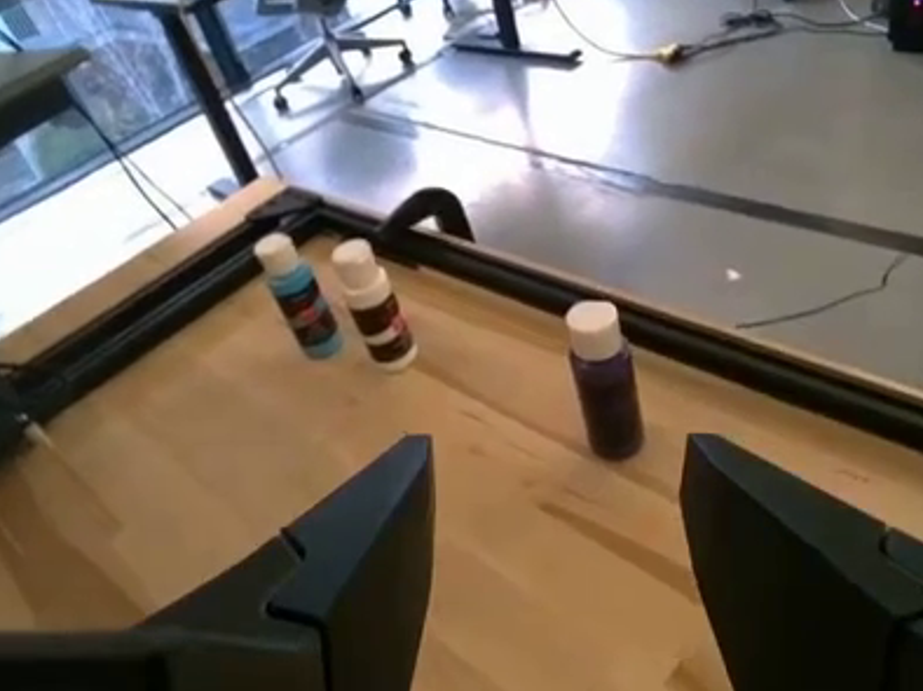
Say the depth of the purple bottle near (600, 352). (Unit: centimetres)

39.9 cm

Still short of the white bottle near (371, 298) after the jaws advance 90 cm straight ahead?

no

what sideways move puts the gripper in line with the purple bottle near (600, 352)? (Unit: centimetres)

right: 4.3 cm

How far left or right should I steer the arm to line up with the white bottle near (371, 298)? (Unit: centimetres)

left: 9.8 cm

